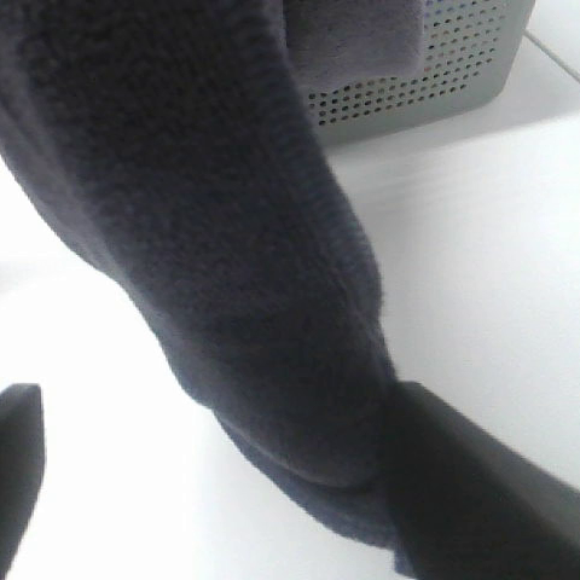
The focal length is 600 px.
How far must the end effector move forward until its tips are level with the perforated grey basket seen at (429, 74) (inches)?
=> Approximately 16.1 inches
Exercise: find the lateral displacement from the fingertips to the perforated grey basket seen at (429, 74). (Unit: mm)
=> Right: 184 millimeters
